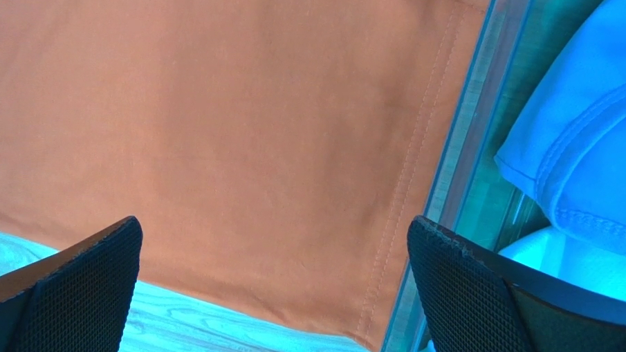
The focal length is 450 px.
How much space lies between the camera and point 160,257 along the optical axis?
0.283 metres

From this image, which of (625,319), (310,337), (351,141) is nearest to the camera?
(625,319)

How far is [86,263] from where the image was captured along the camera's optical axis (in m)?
0.101

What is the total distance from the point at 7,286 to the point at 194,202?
0.192 m

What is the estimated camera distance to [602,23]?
20.7cm

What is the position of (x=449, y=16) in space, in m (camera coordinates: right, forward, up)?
(0.071, 0.238, 0.084)

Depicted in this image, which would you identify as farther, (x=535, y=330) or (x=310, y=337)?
(x=310, y=337)

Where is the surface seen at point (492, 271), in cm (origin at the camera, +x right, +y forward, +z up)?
(3.7, 9.6, -2.0)

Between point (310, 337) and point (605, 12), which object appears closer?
point (605, 12)

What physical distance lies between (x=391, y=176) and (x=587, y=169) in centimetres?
9.4

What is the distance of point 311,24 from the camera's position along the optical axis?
0.807 feet

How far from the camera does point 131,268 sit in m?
0.132

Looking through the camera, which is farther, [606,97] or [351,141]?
[351,141]

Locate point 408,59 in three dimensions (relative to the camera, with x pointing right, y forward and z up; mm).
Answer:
(51, 244, 63)

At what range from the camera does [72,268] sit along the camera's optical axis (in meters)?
0.095

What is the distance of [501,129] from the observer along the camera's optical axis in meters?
0.246

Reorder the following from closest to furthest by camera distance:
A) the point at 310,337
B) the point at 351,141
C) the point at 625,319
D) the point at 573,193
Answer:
the point at 625,319, the point at 573,193, the point at 351,141, the point at 310,337

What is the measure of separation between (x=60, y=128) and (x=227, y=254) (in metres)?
0.135

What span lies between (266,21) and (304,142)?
7.2 centimetres

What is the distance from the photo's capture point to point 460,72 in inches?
9.55

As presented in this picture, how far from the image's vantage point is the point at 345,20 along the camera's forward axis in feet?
0.800

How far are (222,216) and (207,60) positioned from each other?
0.310ft

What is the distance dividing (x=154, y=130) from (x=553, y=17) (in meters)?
0.228
